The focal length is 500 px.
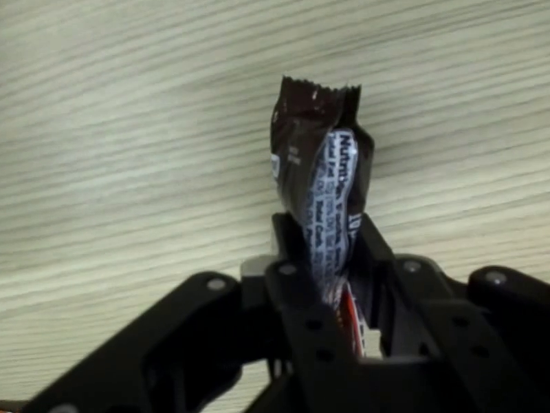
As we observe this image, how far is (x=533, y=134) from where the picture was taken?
0.22 m

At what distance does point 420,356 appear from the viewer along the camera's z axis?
104 millimetres

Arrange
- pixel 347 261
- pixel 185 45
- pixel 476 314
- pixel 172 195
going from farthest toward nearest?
pixel 172 195 > pixel 185 45 > pixel 347 261 > pixel 476 314

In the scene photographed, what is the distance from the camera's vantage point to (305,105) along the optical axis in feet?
0.51

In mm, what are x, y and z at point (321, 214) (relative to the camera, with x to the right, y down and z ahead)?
(13, 2, 148)

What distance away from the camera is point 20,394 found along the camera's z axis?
0.25m

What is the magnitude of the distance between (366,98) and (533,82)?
0.07 m

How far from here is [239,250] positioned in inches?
9.07

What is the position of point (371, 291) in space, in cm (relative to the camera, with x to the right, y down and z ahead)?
(2.5, 2.3, 13.7)

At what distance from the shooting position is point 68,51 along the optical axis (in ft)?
0.65

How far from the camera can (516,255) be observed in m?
0.24

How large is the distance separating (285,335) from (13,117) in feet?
0.55

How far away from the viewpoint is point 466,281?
0.788 feet

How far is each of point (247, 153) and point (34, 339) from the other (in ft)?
0.47

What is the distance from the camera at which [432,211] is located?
227 mm

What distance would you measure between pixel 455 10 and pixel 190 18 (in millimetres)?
102

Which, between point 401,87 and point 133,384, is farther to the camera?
point 401,87

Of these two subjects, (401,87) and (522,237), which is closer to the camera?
(401,87)

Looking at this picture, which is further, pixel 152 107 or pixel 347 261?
pixel 152 107

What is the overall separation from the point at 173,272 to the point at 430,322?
0.15m

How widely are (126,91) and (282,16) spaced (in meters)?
0.07

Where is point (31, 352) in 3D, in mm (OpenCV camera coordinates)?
(-123, 74, 246)

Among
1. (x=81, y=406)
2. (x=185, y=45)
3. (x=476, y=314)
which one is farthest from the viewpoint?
(x=185, y=45)
